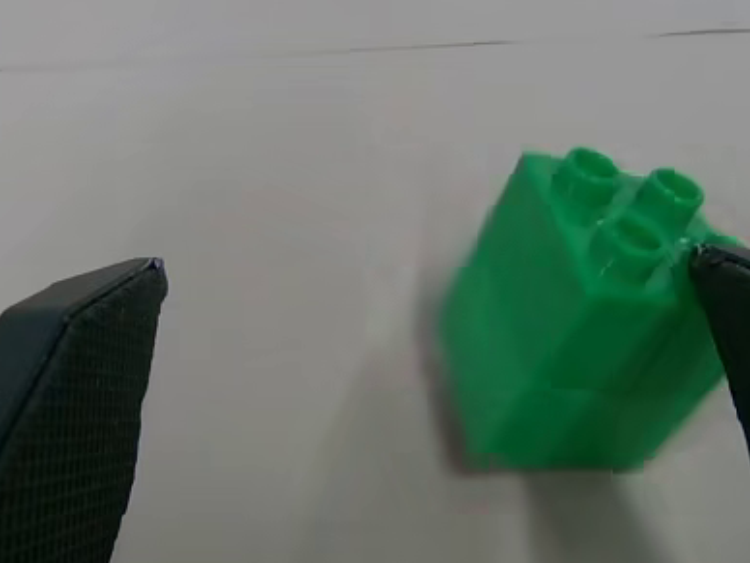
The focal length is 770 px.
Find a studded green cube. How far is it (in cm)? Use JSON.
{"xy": [578, 343], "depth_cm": 10.3}
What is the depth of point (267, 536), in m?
0.113
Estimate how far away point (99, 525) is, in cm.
7.4
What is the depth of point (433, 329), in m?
0.147
